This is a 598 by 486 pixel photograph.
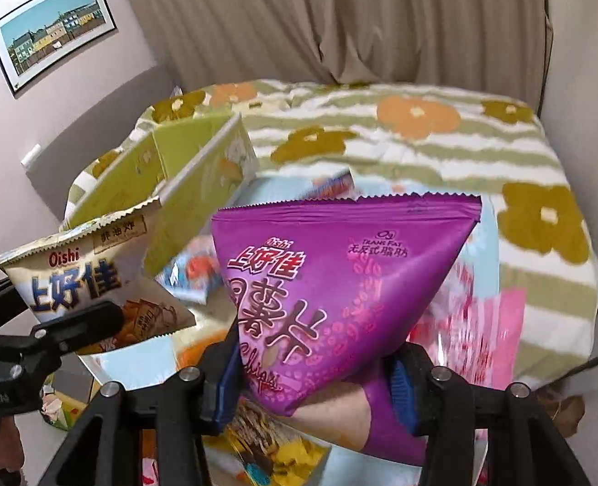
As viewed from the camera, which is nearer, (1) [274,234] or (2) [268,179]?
(1) [274,234]

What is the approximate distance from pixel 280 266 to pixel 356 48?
132.9 cm

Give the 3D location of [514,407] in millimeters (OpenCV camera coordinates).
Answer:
(58, 45, 50)

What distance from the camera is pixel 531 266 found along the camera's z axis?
410mm

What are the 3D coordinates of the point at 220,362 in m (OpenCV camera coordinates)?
(-0.025, 0.037, 0.080)

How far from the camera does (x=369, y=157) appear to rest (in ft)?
2.404

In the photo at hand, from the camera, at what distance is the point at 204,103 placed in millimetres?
1225

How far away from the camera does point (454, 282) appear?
0.789ft

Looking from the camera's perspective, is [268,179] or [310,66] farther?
[310,66]

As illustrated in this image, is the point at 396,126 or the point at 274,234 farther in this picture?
the point at 396,126

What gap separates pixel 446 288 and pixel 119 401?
26.1 centimetres

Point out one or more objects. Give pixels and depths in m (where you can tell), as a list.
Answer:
- cream snack bag [93,283]
- green cardboard box [183,193]: 0.336 m
- pink packet [490,339]: 0.167 m
- purple snack bag [339,297]: 0.080 m

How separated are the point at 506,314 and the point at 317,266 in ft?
0.597

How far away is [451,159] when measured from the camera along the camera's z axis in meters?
0.663

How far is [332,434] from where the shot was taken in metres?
0.076

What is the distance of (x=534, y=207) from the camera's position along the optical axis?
0.478m

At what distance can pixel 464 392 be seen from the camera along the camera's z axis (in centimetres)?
5.9

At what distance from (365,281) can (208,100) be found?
144.1cm
